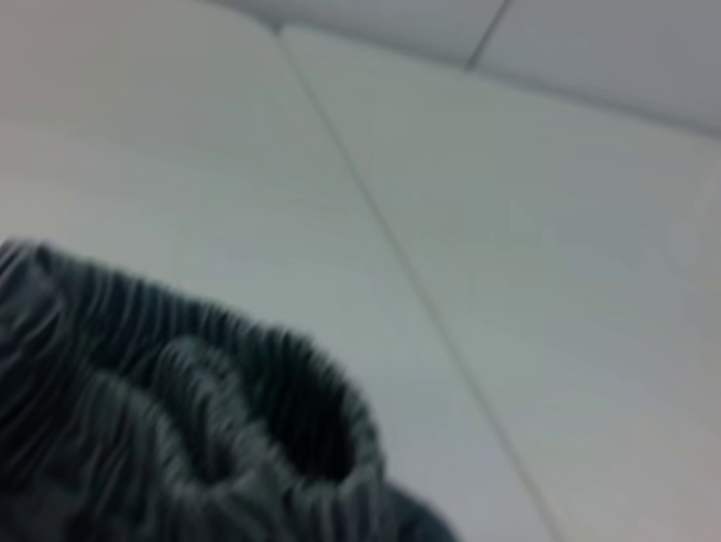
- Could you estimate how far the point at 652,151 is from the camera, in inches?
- Roughly 30.5 in from the viewpoint.
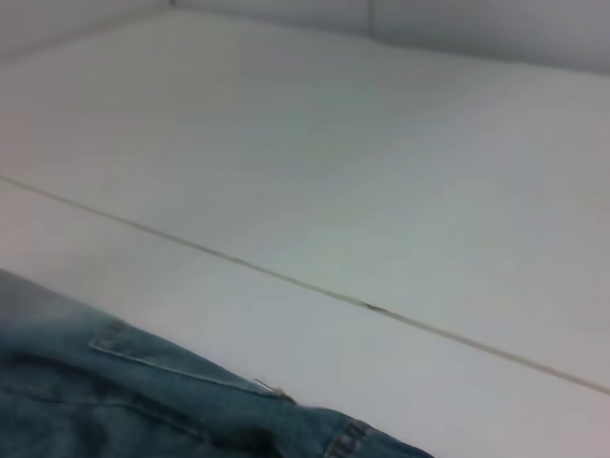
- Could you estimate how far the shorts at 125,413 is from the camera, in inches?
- Roughly 12.6 in from the viewpoint.
